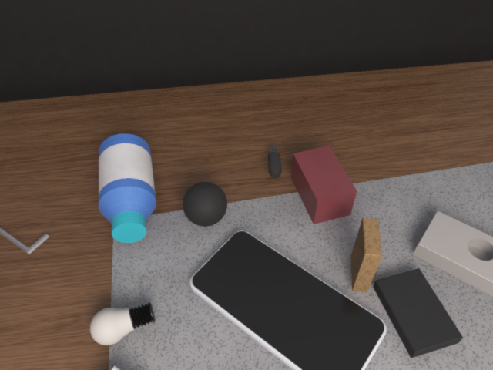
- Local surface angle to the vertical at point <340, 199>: 1°
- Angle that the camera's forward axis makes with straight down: 41°
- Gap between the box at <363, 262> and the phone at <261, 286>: 1.0 centimetres
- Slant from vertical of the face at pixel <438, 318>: 90°
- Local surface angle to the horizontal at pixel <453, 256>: 1°
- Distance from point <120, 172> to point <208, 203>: 8.8 centimetres
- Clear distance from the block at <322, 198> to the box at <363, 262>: 4.3 centimetres
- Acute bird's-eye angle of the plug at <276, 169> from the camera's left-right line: 90°
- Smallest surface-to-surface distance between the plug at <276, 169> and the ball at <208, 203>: 6.4 centimetres
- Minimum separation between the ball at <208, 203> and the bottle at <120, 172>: 2.6 centimetres
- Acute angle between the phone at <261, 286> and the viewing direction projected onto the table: 50°
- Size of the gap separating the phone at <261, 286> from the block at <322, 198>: 5.0 centimetres
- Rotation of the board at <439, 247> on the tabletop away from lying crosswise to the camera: 37°
